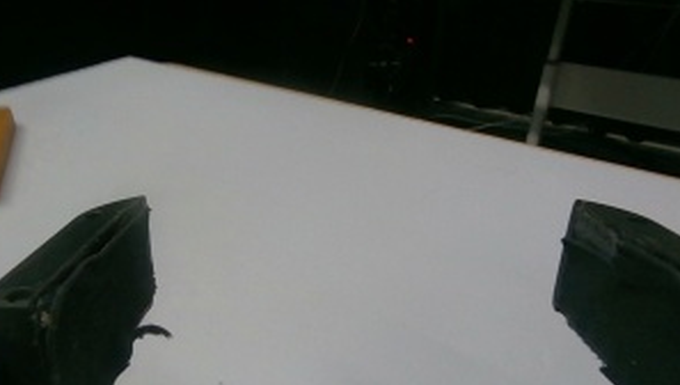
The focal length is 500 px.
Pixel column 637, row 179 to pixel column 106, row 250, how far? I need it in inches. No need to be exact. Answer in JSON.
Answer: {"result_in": 17}
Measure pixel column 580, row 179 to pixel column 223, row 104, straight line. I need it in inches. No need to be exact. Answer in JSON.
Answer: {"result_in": 14}
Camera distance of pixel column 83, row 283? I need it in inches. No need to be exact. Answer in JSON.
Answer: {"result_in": 3}
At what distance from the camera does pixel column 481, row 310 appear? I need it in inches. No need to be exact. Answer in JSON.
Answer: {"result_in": 11}
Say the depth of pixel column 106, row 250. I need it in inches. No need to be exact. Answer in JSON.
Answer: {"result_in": 3}
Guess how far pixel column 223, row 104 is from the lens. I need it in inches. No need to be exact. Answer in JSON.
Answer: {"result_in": 21}
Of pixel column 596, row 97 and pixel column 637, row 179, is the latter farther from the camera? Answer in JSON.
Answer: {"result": false}
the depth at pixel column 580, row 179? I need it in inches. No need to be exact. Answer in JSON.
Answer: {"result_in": 16}
